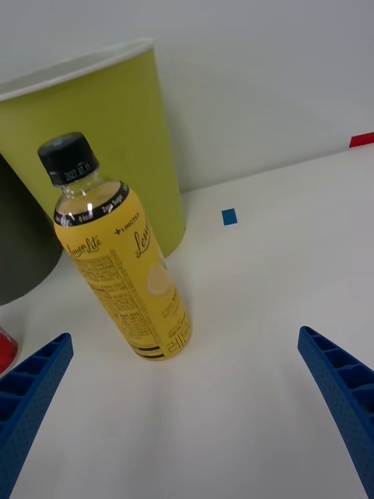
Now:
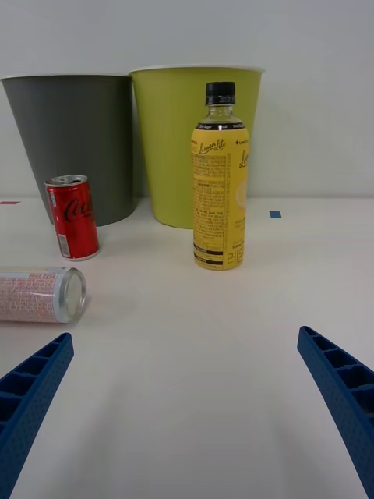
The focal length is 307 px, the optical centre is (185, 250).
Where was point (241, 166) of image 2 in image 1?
[139, 254]
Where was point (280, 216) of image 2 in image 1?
[234, 218]
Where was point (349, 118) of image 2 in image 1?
[295, 61]
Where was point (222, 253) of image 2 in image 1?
[158, 347]
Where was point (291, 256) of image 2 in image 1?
[251, 303]
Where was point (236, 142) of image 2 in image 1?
[116, 232]
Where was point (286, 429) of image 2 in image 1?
out of view
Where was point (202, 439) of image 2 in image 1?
out of view
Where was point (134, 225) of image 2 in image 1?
[61, 285]
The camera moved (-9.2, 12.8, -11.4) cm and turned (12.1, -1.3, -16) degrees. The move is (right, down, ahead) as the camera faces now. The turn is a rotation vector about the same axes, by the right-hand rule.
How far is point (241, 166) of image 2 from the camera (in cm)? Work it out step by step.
Same point in image 1: (139, 254)
Lens distortion: small
Corrected for the turn = (139, 254) rotated by (-12.1, 1.3, 16) degrees = (137, 307)
Disparity in y = 307 - 166 = 141 px
Pixels from centre = 307 - 250 = 57 px
Depth = (focal length * move down - pixels from centre * move ahead) / disparity = (307 * 12.8 - 57 * (-11.4)) / 141 = (3929.6 - (-649.8)) / 141 = 4579.4 / 141 = 32.5 cm
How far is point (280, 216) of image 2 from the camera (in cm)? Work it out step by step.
Same point in image 1: (234, 218)
Lens distortion: small
Corrected for the turn = (234, 218) rotated by (-12.1, 1.3, 16) degrees = (239, 298)
Disparity in y = 298 - 216 = 82 px
Pixels from centre = 298 - 250 = 48 px
Depth = (focal length * move down - pixels from centre * move ahead) / disparity = (307 * 12.8 - 48 * (-11.4)) / 82 = (3929.6 - (-547.2)) / 82 = 4476.8 / 82 = 54.6 cm
